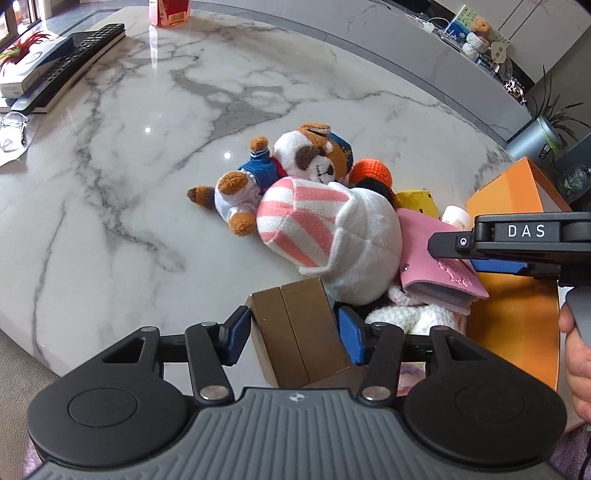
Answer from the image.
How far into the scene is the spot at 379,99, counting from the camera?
Around 347 mm
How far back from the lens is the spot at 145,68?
Around 259 mm
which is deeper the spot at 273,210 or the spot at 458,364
The spot at 273,210
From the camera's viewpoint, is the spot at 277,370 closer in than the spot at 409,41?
Yes
